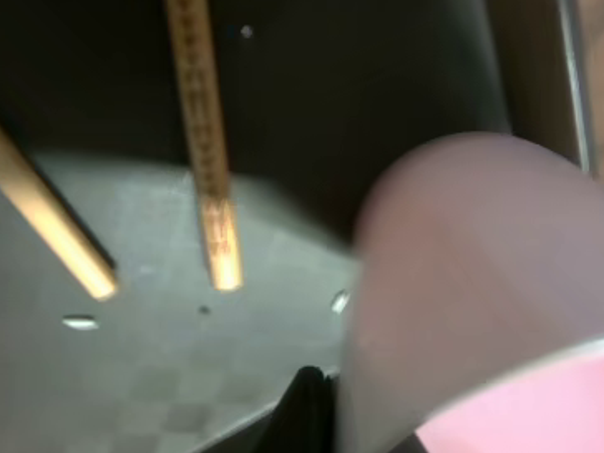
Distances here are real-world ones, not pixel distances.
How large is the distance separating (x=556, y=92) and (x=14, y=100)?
12.3 centimetres

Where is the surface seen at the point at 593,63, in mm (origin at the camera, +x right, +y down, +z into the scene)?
(79, -44, 139)

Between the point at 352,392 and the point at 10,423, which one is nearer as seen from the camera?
the point at 352,392

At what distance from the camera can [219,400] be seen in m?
0.16

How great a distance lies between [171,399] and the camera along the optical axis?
0.509 ft

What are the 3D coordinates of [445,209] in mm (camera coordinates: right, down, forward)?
(26, -3, 97)

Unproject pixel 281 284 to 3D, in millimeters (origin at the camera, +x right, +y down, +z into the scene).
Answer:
(-5, 16, 146)

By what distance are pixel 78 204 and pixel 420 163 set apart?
78 mm

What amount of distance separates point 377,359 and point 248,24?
2.87 inches

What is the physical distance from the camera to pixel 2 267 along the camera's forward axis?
4.81 inches

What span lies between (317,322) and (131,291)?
5.2 centimetres

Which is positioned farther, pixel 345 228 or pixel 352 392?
pixel 345 228

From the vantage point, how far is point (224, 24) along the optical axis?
10.9 cm

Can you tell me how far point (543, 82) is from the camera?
0.13 m

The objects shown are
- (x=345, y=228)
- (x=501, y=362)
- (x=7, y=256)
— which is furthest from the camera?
(x=345, y=228)

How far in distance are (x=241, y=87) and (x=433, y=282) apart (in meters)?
0.06

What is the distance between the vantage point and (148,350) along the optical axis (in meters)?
0.14

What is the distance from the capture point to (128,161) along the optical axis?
0.388ft

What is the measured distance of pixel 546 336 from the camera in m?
0.06

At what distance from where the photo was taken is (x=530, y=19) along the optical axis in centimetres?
12.1

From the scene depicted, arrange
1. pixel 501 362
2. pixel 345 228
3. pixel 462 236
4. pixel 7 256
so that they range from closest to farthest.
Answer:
pixel 501 362 → pixel 462 236 → pixel 7 256 → pixel 345 228

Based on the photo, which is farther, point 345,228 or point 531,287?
point 345,228

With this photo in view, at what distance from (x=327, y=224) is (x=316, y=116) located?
1.18 inches
